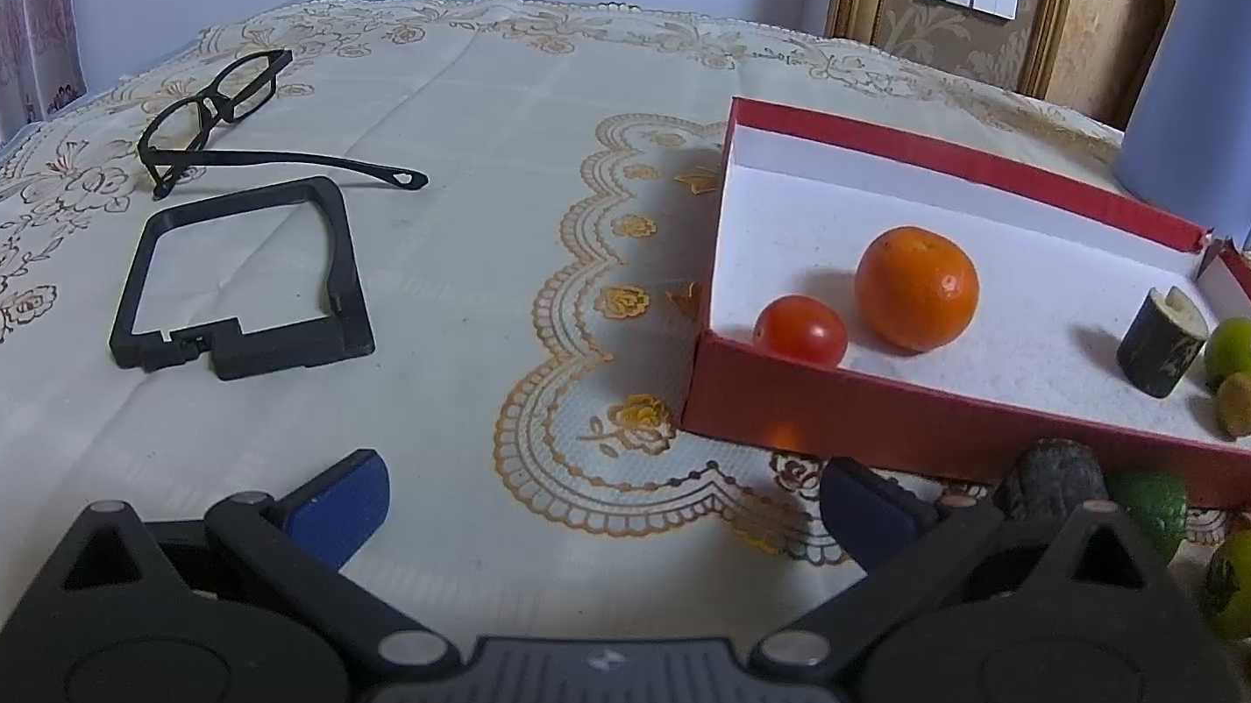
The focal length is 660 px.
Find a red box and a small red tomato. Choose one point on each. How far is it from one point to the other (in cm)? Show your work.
Red box: pixel (931, 411), depth ≈ 14.7 cm
Small red tomato: pixel (801, 330), depth ≈ 17.9 cm
Difference across the image ≈ 3.2 cm
Depth difference = 17.9 − 14.7 = 3.2 cm
Total distance = √(difference across the image² + depth difference²) = √(3.2² + 3.2²) = 4.5 cm
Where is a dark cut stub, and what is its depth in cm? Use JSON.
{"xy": [1161, 341], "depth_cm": 18.6}
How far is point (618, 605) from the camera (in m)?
0.132
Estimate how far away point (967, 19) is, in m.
0.790
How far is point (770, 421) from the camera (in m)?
0.163
